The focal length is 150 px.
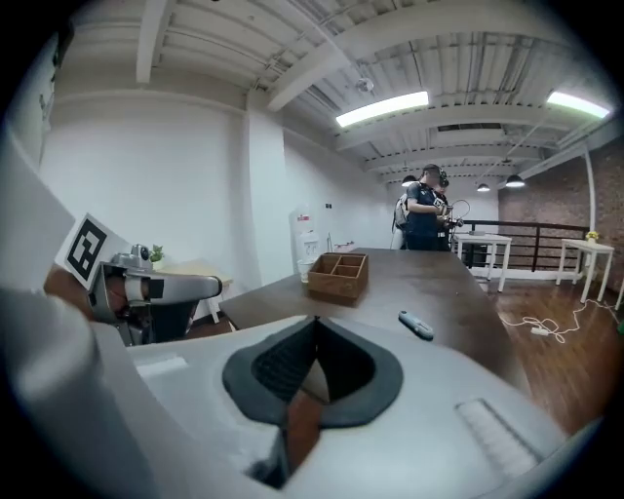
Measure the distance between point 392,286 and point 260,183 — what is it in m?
1.653

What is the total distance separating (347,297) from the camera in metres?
0.472

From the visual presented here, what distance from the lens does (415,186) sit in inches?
51.69

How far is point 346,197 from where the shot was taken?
342.1 centimetres

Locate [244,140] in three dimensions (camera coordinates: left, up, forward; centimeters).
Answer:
(86.5, 124.3, 148.9)

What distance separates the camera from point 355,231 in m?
3.800

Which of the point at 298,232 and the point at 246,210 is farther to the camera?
the point at 298,232

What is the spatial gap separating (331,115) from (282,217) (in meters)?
2.030

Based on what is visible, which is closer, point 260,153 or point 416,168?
point 260,153

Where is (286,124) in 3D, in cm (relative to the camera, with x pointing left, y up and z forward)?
(45.1, 182.7, 189.7)

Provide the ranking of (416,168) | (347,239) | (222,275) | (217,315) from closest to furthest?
(222,275) < (217,315) < (347,239) < (416,168)

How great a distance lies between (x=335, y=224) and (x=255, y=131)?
2246 millimetres

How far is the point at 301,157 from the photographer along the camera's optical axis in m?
2.308

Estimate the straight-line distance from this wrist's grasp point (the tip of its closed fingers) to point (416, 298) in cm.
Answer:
46.3

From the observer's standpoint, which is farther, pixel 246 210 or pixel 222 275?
pixel 246 210

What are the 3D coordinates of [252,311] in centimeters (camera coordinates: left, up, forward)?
(19.6, -21.1, 41.4)

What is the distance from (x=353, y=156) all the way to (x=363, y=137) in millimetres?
1201

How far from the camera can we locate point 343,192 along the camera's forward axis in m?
3.312

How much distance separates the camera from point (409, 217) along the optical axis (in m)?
1.374

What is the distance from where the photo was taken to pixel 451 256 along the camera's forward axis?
0.771 metres

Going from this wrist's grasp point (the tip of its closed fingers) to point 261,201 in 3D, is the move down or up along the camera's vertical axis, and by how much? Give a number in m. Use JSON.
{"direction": "up", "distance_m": 0.539}

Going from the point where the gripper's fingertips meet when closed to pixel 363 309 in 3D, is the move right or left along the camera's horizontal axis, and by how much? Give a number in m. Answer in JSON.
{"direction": "right", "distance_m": 0.145}

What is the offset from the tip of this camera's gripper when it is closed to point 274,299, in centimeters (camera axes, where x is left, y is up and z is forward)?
(13.7, -14.5, 38.4)

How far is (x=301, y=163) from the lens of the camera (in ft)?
7.609

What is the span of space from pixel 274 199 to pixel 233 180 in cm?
54.9

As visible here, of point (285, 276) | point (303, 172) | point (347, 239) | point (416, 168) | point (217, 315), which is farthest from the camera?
point (416, 168)

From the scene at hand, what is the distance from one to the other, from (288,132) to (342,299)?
254.1 cm
